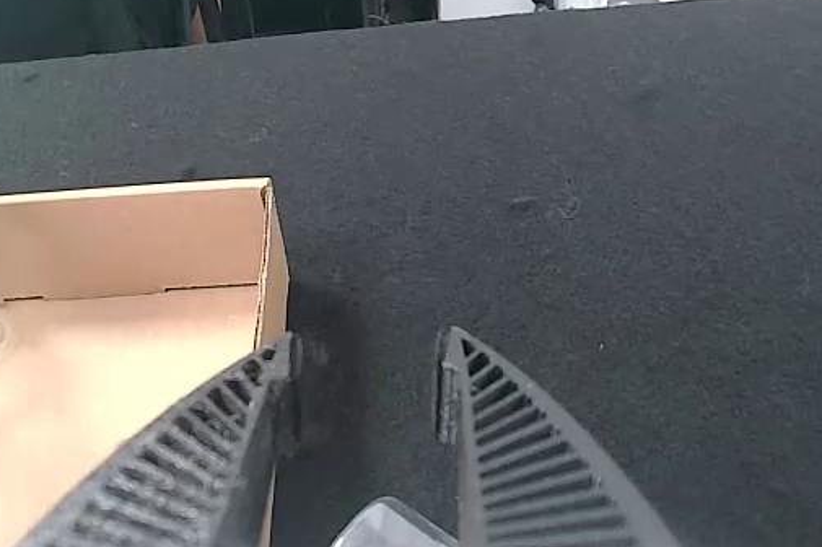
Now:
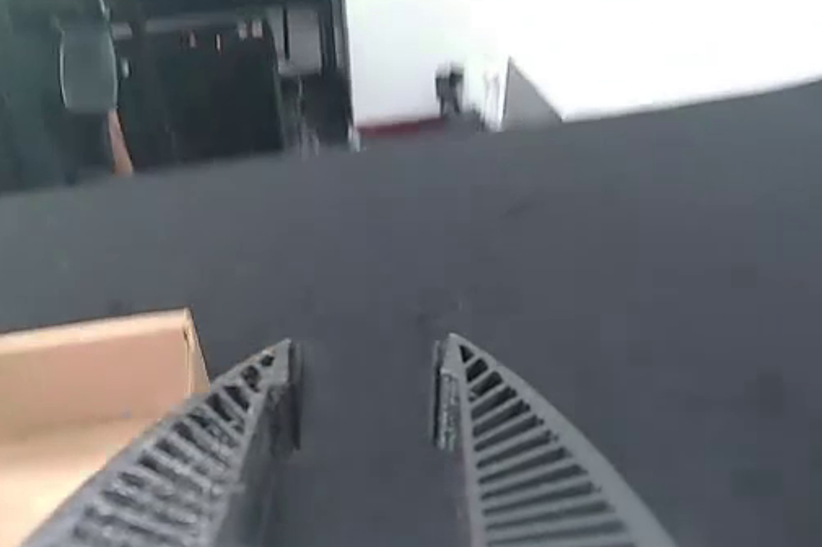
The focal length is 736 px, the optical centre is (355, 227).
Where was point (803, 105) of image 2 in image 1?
out of view
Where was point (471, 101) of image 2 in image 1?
[569, 3]
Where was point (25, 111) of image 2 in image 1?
out of view
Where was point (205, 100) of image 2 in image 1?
out of view
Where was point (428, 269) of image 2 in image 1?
[535, 153]
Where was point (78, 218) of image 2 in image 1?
[153, 81]
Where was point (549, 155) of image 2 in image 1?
[683, 35]
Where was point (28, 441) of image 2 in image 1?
[94, 302]
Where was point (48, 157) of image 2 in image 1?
[125, 29]
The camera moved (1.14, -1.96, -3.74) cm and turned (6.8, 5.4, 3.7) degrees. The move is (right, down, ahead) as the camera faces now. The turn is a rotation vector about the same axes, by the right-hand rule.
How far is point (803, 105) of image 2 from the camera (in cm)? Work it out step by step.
In image 1: out of view, so can't triangulate
Estimated depth ≈ 48.5 cm
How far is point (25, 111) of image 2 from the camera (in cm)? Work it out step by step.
In image 1: out of view, so can't triangulate
Estimated depth ≈ 75.8 cm
